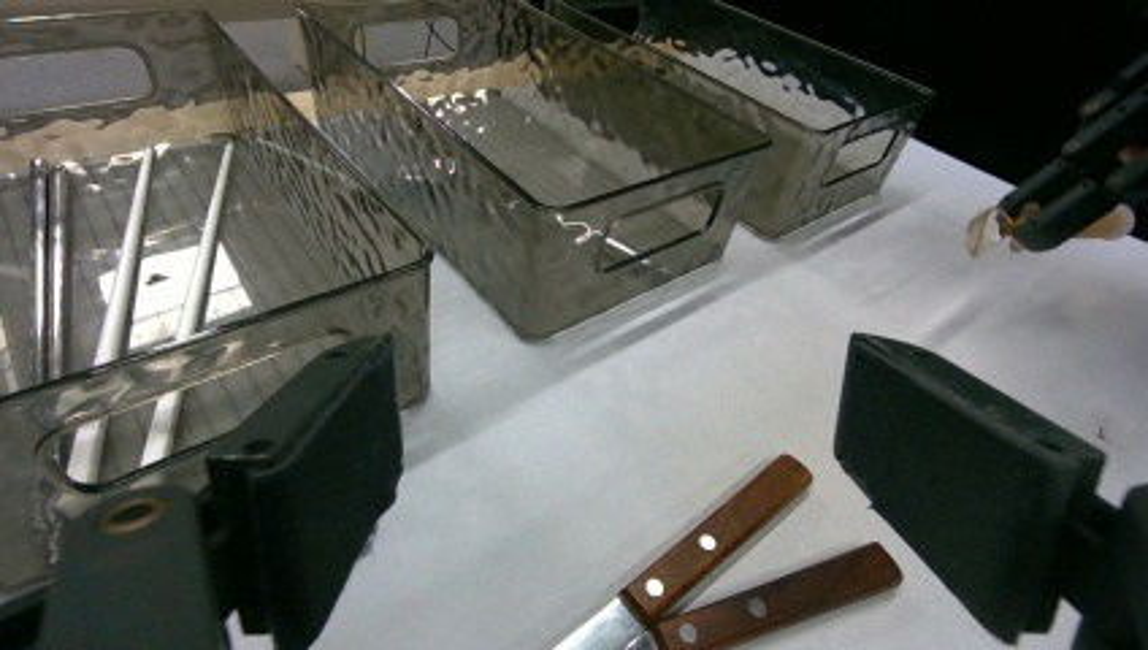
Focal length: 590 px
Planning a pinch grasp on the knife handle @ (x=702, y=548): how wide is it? 0.015 m
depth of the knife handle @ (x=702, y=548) 0.207 m
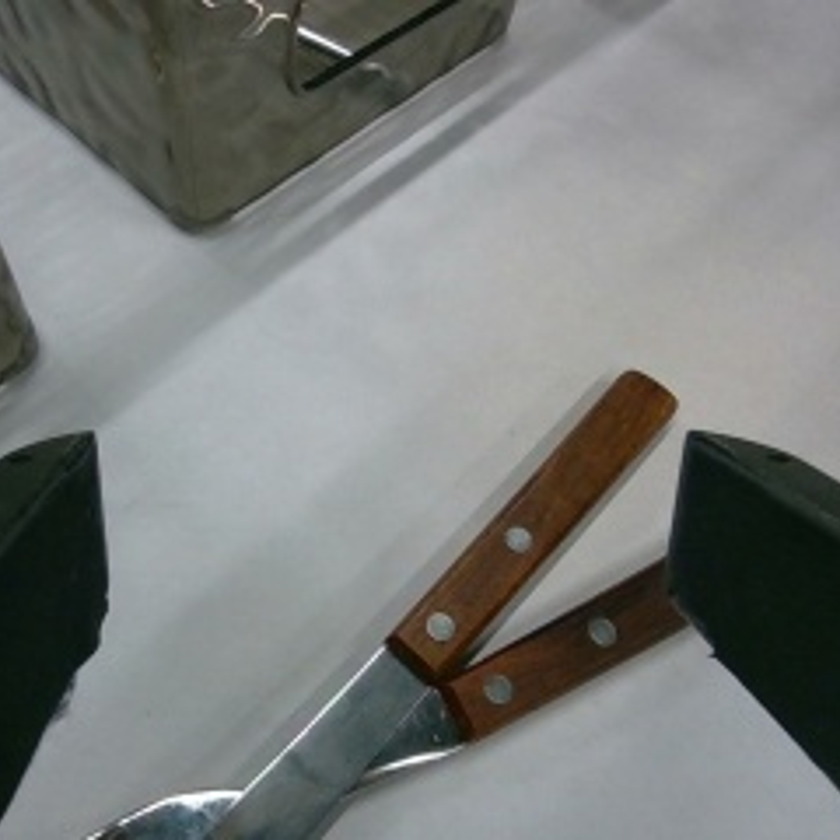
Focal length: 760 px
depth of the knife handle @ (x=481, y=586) 0.163 m
